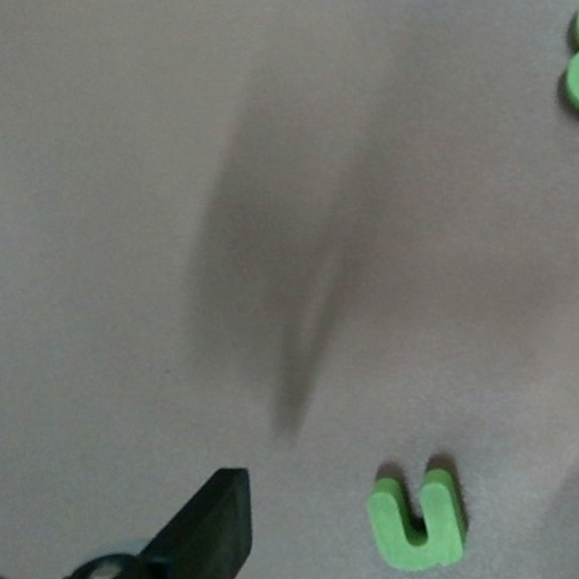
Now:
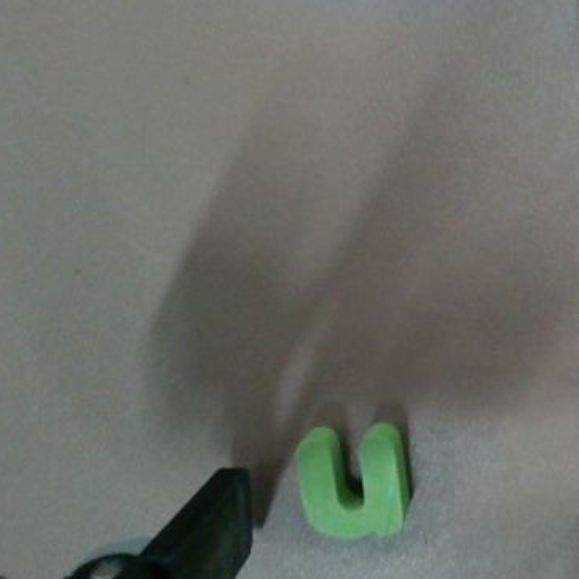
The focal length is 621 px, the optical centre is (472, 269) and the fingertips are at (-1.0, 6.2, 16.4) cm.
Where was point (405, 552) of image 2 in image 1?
[467, 576]
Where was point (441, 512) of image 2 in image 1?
[493, 539]
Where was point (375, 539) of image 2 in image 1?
[440, 568]
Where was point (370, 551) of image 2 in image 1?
[437, 578]
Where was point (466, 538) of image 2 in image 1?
[517, 558]
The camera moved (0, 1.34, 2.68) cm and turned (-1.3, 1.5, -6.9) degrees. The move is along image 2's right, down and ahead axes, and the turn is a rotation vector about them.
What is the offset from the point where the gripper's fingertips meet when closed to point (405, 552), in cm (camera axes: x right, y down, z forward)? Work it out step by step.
In image 1: (467, 576)
Lens distortion: small
Corrected for the turn = (467, 576) rotated by (1.3, -1.5, 6.9) degrees = (415, 555)
Shift in x = 415 - 405 = 10 px
Pixels from centre = 415 - 472 = -57 px
Depth = (focal length * move right - pixels from centre * move ahead) / shift = (621 * 0 - (-57) * 2.68) / 10 = (0 - (-152.76)) / 10 = 152.76 / 10 = 15.3 cm
Right of the camera = (x - centre x) * depth / focal length = (405 - 472) * 15.3 / 621 = -1.7 cm
Down from the camera = (y - centre y) * depth / focal length = (552 - 269) * 15.3 / 621 = 7.0 cm
From the fingertips = (right, down, depth) - fingertips = (-1.7, 7.0, 15.3) - (-1.0, 6.2, 16.4) = (-0.7, 0.8, -1.1) cm
Is that point where the fingertips would close? yes
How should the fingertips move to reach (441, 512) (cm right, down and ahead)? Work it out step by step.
In image 1: (493, 539)
Lens distortion: small
Corrected for the turn = (493, 539) rotated by (1.3, -1.5, 6.9) degrees = (445, 522)
Shift in y = 522 - 512 = 10 px
Pixels from centre = 522 - 269 = 253 px
Depth = (focal length * move down - pixels from centre * move ahead) / shift = (621 * 1.34 - 253 * 2.68) / 10 = (832.14 - 678.04) / 10 = 154.1 / 10 = 15.4 cm
Right of the camera = (x - centre x) * depth / focal length = (441 - 472) * 15.4 / 621 = -0.8 cm
Down from the camera = (y - centre y) * depth / focal length = (512 - 269) * 15.4 / 621 = 6.0 cm
From the fingertips = (right, down, depth) - fingertips = (-0.8, 6.0, 15.4) - (-1.0, 6.2, 16.4) = (0.2, -0.2, -1.0) cm
Is that point where the fingertips would close? yes
